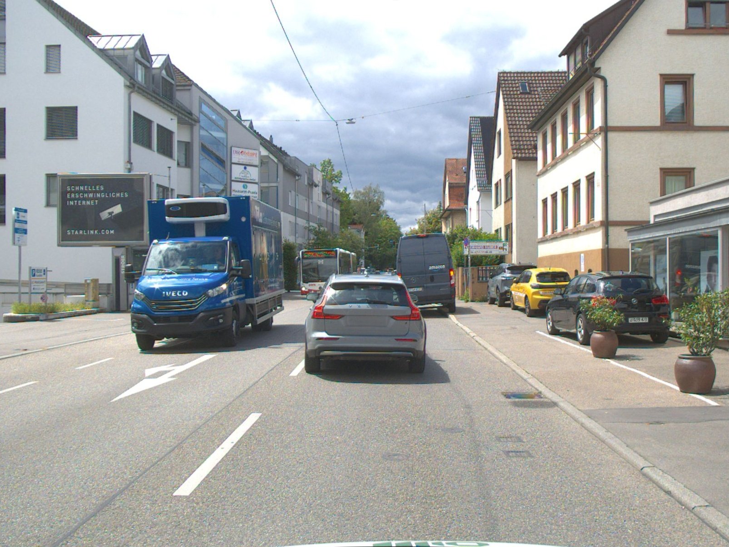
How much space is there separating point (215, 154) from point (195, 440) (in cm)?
4239

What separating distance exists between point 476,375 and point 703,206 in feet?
25.5

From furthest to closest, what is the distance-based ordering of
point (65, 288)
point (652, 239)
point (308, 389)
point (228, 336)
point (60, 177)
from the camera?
point (65, 288)
point (60, 177)
point (652, 239)
point (228, 336)
point (308, 389)

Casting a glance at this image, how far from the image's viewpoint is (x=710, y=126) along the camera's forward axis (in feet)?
75.4

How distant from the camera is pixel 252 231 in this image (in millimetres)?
17223

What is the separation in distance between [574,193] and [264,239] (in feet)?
44.0

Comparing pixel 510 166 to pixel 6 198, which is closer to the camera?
pixel 6 198

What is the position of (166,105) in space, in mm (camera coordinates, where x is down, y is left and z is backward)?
(-9025, 11117, -41868)

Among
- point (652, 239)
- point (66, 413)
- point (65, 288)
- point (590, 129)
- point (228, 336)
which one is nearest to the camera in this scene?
point (66, 413)

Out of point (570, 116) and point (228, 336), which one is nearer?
point (228, 336)

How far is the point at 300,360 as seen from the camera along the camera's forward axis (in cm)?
1283

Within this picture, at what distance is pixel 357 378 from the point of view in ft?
35.3

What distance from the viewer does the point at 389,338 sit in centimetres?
1037

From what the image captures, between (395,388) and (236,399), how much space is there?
2.21 meters

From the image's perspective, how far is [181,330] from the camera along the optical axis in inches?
583

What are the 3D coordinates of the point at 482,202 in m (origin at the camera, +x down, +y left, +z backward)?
(-5.13, -8.91, -55.15)

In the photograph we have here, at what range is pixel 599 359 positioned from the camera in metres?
12.6

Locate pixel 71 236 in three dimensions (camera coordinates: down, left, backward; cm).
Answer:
(-144, 1201, -3064)

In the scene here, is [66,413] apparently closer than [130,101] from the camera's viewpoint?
Yes

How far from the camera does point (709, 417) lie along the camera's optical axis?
758cm

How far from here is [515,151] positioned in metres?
39.0

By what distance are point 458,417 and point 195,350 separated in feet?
26.5

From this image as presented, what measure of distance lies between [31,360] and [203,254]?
4.49 meters
